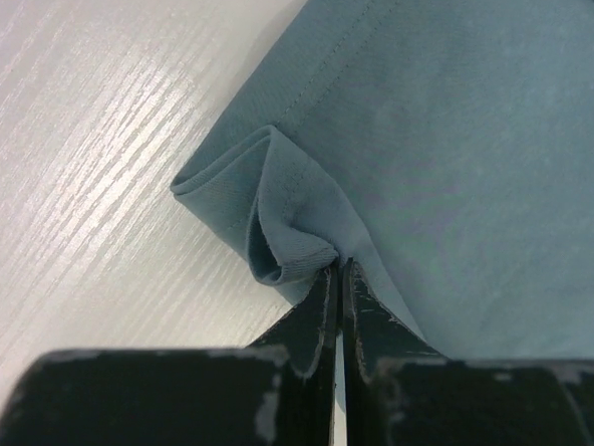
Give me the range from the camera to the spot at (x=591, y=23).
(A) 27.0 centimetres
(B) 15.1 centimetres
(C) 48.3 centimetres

(B)

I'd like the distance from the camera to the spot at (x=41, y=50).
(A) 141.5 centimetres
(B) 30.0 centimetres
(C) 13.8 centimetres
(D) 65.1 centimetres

(C)

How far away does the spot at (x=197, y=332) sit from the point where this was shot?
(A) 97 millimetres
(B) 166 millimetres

(B)

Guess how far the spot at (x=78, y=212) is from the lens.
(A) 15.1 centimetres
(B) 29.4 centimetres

(A)

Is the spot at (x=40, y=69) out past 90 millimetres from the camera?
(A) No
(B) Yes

(B)

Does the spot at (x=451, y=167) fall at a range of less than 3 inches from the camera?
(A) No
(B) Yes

(A)

